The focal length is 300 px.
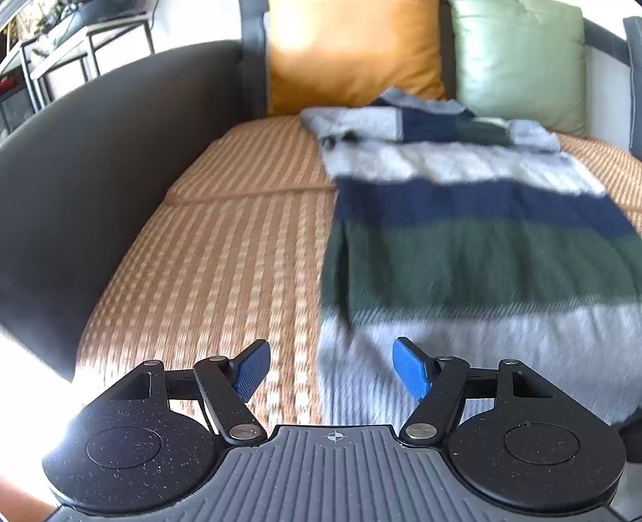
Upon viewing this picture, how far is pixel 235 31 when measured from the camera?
617mm

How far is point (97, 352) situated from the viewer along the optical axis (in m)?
0.21

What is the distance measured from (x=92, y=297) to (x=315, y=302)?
0.27 metres

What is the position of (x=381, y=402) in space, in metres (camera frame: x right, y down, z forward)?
(0.033, 0.081, 0.175)

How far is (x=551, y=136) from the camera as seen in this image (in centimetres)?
41.0

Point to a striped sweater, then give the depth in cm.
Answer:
[474, 224], 27.3 cm

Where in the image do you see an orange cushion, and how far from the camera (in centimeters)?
(353, 52), 52.8 centimeters

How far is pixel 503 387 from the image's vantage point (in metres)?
0.07

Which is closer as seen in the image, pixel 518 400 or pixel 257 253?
pixel 518 400

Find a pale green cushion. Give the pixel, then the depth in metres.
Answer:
(521, 60), 0.462 metres

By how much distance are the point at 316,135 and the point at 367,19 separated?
347 mm

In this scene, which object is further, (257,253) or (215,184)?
(215,184)

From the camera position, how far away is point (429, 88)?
55.9 centimetres

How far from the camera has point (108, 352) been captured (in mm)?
212

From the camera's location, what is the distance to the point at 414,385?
4.04 inches

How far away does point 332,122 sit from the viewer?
446 millimetres

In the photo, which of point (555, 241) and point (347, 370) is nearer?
point (347, 370)

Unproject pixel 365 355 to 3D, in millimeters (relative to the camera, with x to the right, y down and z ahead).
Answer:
(25, 55, 196)

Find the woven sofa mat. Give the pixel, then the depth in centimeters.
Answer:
(225, 249), 28.3 centimeters

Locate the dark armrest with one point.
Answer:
[100, 172]

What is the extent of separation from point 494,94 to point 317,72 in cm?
42.6

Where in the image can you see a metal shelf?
[60, 52]

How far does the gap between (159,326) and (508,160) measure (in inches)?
19.61
